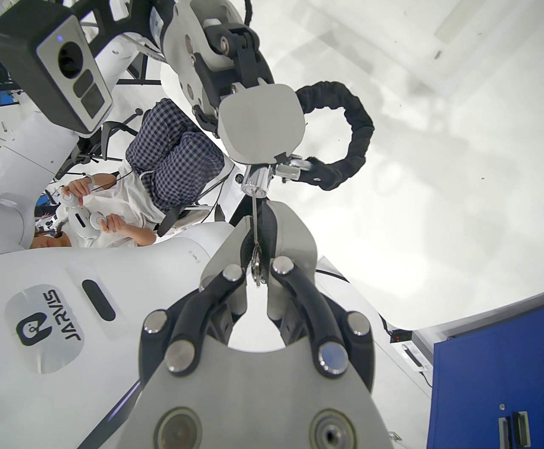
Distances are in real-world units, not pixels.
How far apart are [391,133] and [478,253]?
270 millimetres

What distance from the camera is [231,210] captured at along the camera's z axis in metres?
1.050

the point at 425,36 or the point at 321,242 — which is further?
the point at 321,242

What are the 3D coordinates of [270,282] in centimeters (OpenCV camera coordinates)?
(0.3, 2.7, 8.3)

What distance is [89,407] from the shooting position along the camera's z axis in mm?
200

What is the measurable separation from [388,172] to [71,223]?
1.145 metres

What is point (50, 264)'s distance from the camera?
0.257 metres

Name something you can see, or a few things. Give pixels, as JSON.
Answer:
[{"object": "thin silver key", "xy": [255, 214]}]

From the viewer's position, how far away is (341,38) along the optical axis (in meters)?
0.322

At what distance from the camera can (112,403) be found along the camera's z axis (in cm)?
22.2

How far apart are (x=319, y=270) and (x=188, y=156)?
38.92 inches

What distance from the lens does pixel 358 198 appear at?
1.385 ft

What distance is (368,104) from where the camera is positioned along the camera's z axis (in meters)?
0.344

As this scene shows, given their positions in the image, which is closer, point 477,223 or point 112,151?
point 477,223

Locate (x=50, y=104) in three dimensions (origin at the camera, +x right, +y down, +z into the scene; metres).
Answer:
(-0.121, -0.064, 0.106)

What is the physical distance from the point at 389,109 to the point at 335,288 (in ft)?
4.064

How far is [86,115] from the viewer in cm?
11.9

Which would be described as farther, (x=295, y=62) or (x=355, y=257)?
(x=355, y=257)
